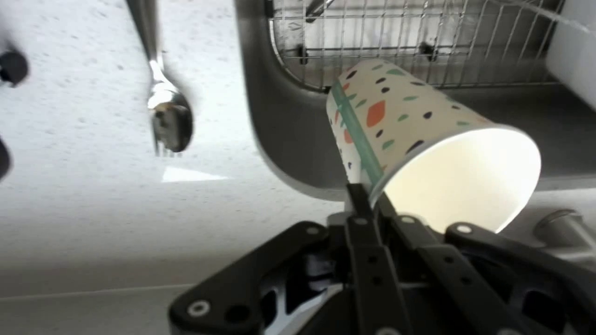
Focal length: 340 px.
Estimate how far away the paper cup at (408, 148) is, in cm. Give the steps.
Physical size ≈ 12.1 cm
Edge pixels: (326, 105), (522, 207)
Size in pixels = √((522 - 326)² + (207 - 105)²) = 221 px
Depth = focal length · physical size / size in pixels = 340 · 12.1 / 221 = 18.6 cm
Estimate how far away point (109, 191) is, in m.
0.32
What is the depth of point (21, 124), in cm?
26.8
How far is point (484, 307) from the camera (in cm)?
7.7
